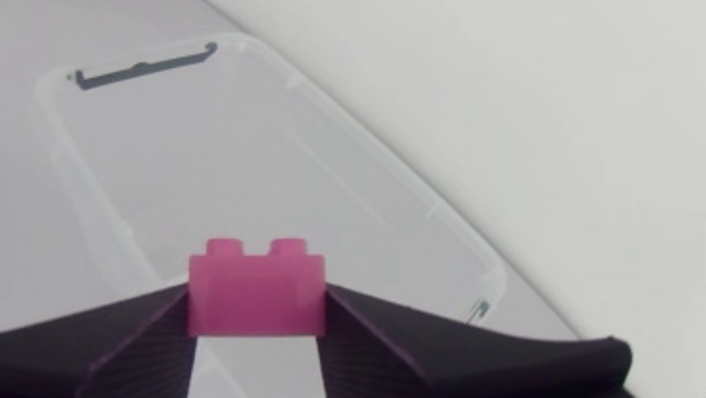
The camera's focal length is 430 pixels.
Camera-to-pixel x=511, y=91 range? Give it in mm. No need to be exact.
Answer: 480 millimeters
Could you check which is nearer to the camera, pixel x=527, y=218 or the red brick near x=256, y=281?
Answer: The red brick near x=256, y=281
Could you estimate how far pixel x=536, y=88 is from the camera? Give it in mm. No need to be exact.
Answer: 459 millimeters
